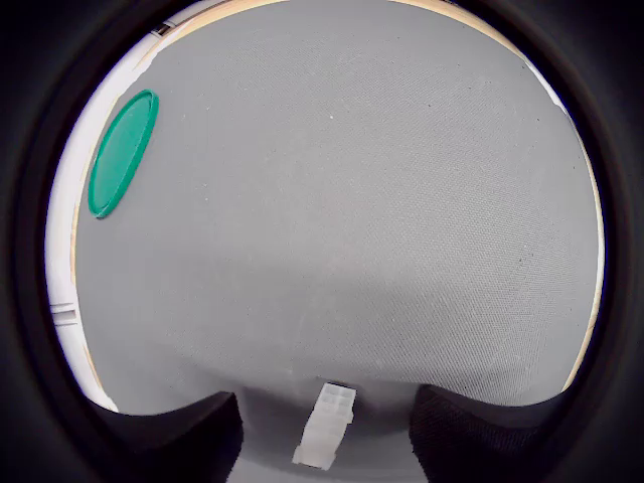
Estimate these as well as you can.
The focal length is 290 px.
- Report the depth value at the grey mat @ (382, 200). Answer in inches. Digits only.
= 3.2
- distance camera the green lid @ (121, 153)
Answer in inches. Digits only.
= 4.0
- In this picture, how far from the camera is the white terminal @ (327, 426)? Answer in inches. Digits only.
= 2.4
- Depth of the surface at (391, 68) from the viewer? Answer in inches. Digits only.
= 3.2
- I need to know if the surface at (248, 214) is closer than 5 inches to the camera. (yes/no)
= Yes
